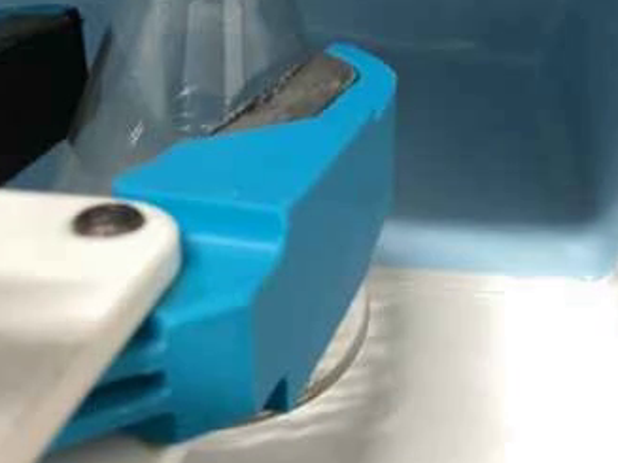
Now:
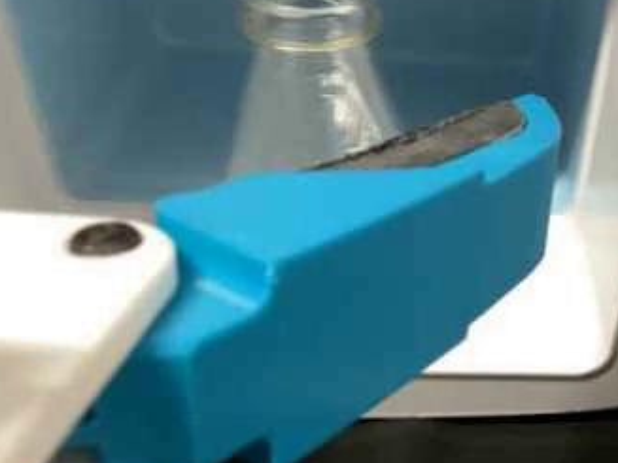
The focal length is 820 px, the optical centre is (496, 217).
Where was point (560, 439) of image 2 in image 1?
out of view
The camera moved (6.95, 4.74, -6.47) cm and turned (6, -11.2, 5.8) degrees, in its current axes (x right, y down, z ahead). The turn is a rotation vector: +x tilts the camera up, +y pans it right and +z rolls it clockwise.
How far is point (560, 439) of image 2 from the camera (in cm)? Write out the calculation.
In image 1: out of view, so can't triangulate
Depth by eye ≈ 29.0 cm
